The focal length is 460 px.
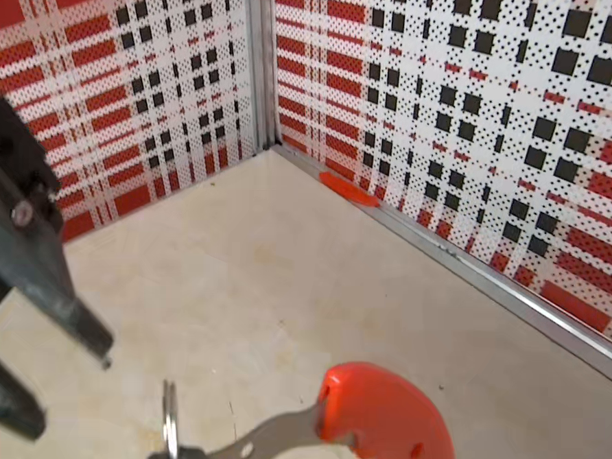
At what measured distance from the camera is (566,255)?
0.618 meters

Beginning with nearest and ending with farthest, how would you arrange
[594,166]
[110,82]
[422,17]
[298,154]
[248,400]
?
[248,400]
[594,166]
[422,17]
[110,82]
[298,154]

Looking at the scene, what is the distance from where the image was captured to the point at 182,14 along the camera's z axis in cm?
69.9

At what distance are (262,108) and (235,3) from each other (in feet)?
0.601

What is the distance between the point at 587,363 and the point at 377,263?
22.3 centimetres

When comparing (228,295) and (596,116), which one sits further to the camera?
(228,295)

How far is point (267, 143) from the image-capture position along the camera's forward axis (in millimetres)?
919

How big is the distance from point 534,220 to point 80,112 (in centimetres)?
61.5

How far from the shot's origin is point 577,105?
534 millimetres

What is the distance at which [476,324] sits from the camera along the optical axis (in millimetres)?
589

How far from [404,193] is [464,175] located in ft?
0.345

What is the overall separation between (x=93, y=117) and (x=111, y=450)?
0.468 metres

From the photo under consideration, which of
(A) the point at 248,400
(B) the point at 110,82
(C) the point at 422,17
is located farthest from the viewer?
(B) the point at 110,82

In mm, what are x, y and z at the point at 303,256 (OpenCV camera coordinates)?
(-11, 35, 660)

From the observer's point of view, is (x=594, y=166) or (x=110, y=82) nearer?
(x=594, y=166)

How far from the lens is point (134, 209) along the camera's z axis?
31.65 inches

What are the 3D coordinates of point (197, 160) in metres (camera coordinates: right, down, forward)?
(-0.208, -0.123, 0.854)

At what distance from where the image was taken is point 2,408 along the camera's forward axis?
0.257 ft

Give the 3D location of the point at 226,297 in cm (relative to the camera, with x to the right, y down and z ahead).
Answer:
(-10.8, 8.3, 60.1)

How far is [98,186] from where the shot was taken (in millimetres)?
733

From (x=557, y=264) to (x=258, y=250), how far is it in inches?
13.54

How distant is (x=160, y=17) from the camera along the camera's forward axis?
0.676 metres

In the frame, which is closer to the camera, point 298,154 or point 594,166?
point 594,166
